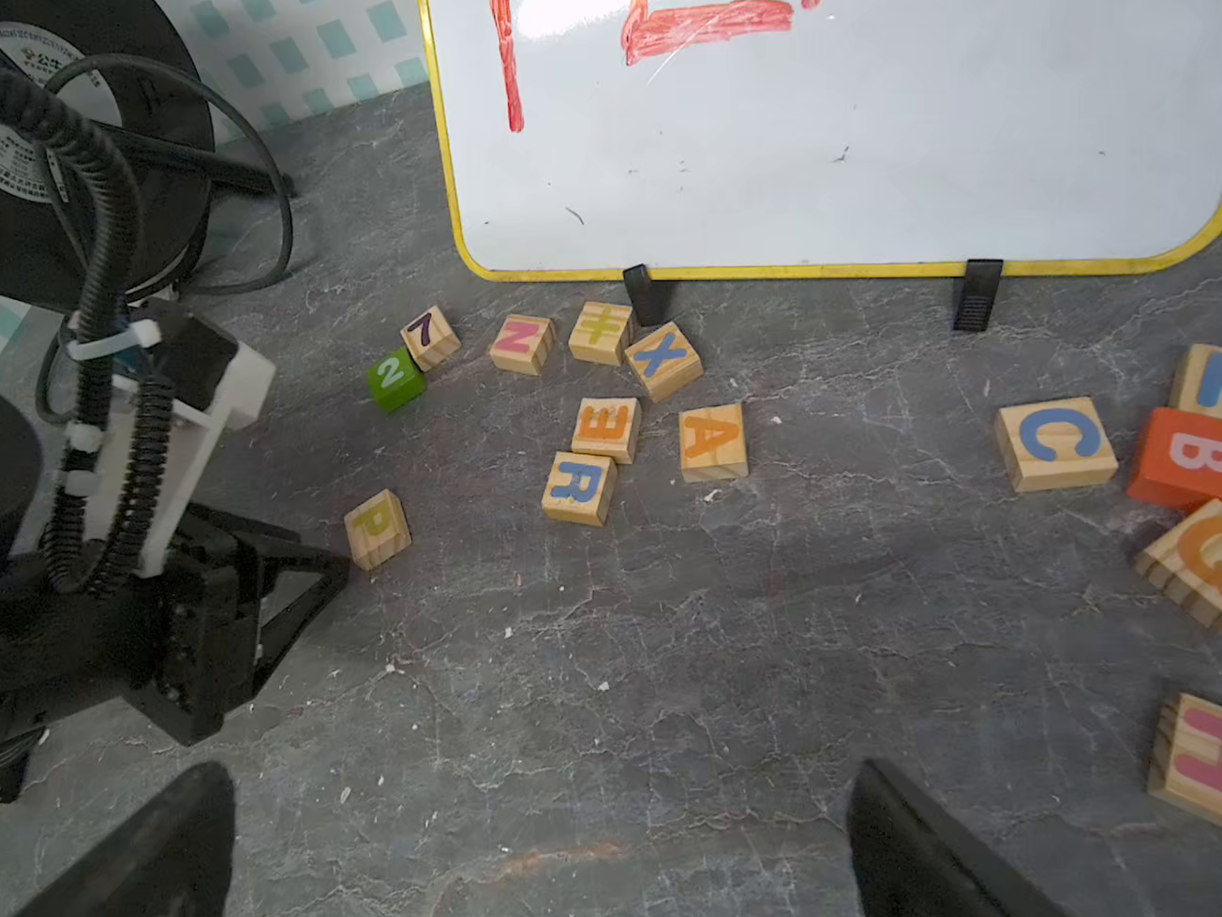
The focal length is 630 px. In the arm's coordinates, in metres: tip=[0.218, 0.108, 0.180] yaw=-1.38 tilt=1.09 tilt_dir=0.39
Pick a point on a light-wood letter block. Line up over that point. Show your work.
Light-wood letter block: pixel (1053, 438)
Spot straight below the gripper: (711, 869)
Error right in the picture ≈ 0.150 m
Error up in the picture ≈ 0.130 m
Picture right, in the arm's axes = (cos(yaw), sin(yaw)) = (cos(-1.38), sin(-1.38)) = (0.190, -0.982)
Picture up, in the arm's axes = (-sin(yaw), cos(yaw)) = (0.982, 0.190)
Move = error right · picture right + error up · picture up = 0.150 · (0.190, -0.982) + 0.130 · (0.982, 0.190) = (0.156, -0.123) m
Goal = tip + move = (0.218, 0.108) + (0.156, -0.123) = (0.374, -0.015) m
Length of the move = √(0.156² + (-0.123)²) = 0.199 m
Lined up to begin with (within 0.02 m)? 0.199 ≥ 0.02, so no
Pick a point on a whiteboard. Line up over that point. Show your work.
Whiteboard: pixel (903, 90)
Spot straight below the gripper: (711, 869)
Error right in the picture ≈ 0.128 m
Error up in the picture ≈ 0.256 m
Picture right, in the arm's axes = (cos(yaw), sin(yaw)) = (cos(-1.38), sin(-1.38)) = (0.190, -0.982)
Picture up, in the arm's axes = (-sin(yaw), cos(yaw)) = (0.982, 0.190)
Move = error right · picture right + error up · picture up = 0.128 · (0.190, -0.982) + 0.256 · (0.982, 0.190) = (0.276, -0.077) m
Goal = tip + move = (0.218, 0.108) + (0.276, -0.077) = (0.494, 0.031) m
Length of the move = √(0.276² + (-0.077)²) = 0.287 m
Lined up to begin with (within 0.02 m)? 0.287 ≥ 0.02, so no
